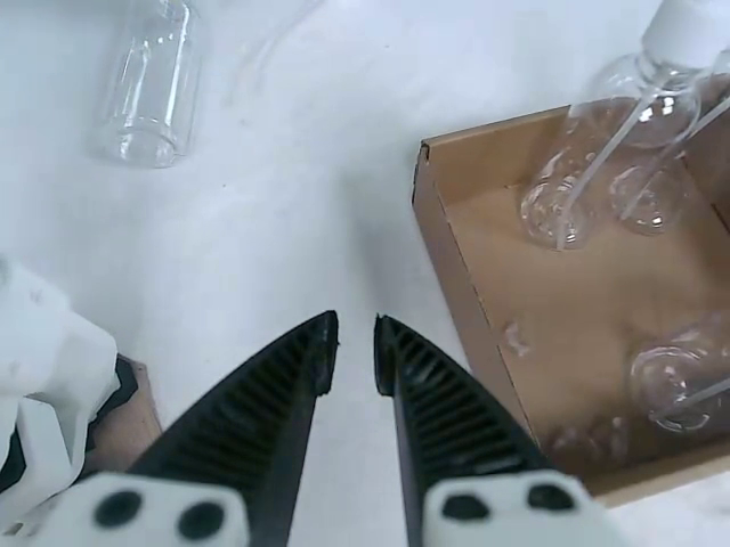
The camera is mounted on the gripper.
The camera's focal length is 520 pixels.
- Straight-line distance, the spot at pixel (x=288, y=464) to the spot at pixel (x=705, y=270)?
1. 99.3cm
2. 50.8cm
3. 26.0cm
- 3. 26.0cm
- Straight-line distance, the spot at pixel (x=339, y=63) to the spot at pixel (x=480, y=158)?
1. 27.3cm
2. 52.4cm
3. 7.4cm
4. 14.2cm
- 4. 14.2cm
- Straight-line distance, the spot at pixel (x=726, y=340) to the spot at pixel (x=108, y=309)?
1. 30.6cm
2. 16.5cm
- 1. 30.6cm
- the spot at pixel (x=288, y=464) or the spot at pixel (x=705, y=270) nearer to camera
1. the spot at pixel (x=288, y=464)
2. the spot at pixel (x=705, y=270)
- 1. the spot at pixel (x=288, y=464)
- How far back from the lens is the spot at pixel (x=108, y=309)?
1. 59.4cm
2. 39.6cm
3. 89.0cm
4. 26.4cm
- 4. 26.4cm
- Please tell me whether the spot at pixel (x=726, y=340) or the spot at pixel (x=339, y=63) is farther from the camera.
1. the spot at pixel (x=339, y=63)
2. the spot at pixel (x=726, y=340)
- 1. the spot at pixel (x=339, y=63)
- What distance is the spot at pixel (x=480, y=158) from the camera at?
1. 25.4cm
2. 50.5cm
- 1. 25.4cm
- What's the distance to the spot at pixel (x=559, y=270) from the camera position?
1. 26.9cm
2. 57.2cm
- 1. 26.9cm
